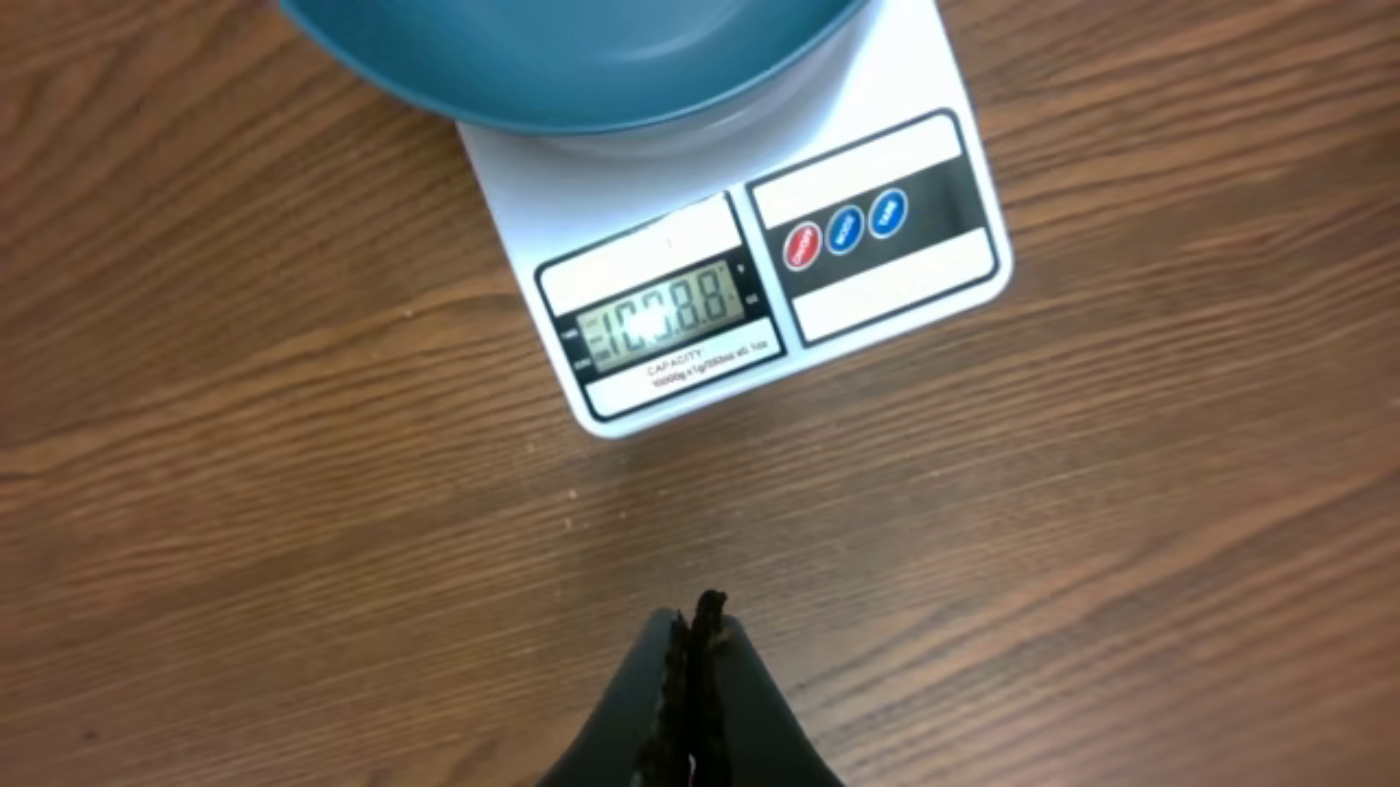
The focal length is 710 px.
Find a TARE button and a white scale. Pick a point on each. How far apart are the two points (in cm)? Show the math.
TARE button: pixel (891, 204), depth: about 22.3 cm
White scale: pixel (747, 241), depth: about 22.5 cm
Offset in the image plane: about 4.7 cm
Depth offset = 22.5 - 22.3 = 0.2 cm
Straight-line distance = sqrt(offset in the image plane^2 + depth offset^2) = sqrt(4.7^2 + 0.2^2) = 4.7 cm
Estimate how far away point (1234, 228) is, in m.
0.237
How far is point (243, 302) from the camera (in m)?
0.256
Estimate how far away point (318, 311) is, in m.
0.255
